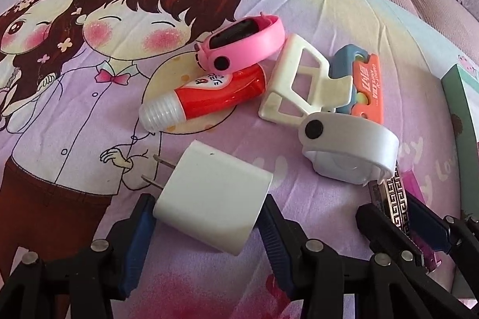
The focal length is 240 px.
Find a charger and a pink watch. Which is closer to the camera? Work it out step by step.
Charger: at (212, 197), depth ≈ 9.8 cm
Pink watch: at (252, 38), depth ≈ 12.1 cm
Comparison: 9.8 < 12.1
Closer: charger
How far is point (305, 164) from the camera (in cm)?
13.1
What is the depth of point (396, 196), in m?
0.115
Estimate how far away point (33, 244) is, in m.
0.104
